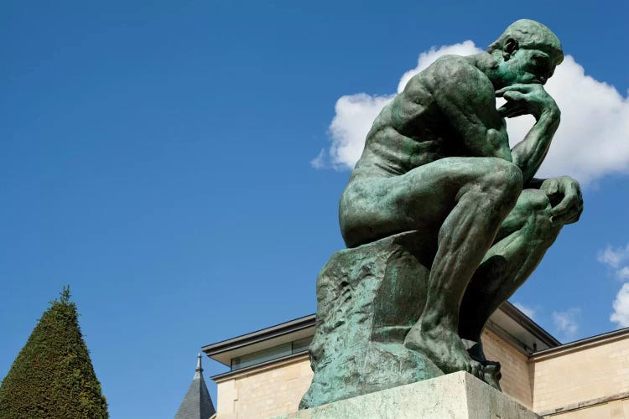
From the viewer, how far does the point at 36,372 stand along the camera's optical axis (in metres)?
19.1

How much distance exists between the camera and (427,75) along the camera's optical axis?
4.86 metres

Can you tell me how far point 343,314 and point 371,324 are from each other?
8.6 inches

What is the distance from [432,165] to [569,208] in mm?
819

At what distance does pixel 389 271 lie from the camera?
15.2ft

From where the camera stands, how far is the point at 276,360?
29969 mm

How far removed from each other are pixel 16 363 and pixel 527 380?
1728 cm

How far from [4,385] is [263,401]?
480 inches

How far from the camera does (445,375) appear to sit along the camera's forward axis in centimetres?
401

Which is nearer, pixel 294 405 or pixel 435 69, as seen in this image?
pixel 435 69

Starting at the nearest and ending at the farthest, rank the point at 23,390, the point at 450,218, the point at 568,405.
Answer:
the point at 450,218 < the point at 23,390 < the point at 568,405

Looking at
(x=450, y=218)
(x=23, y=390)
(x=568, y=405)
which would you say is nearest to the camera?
(x=450, y=218)

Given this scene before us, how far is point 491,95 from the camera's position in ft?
15.6

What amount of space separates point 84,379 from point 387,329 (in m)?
16.2

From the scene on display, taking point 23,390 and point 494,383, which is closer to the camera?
point 494,383

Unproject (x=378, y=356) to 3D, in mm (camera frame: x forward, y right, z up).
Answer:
(4398, 310, -712)

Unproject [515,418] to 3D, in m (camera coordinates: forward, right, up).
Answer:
(4.15, 0.92, -0.96)

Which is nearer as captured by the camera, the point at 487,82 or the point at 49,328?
the point at 487,82

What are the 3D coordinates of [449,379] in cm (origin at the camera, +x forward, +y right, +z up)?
(397, 59, -74)

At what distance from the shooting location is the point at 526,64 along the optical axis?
5.04 metres

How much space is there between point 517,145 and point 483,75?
1.40 feet

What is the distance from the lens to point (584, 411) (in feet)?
89.4

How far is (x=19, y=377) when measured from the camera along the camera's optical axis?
19.0 meters
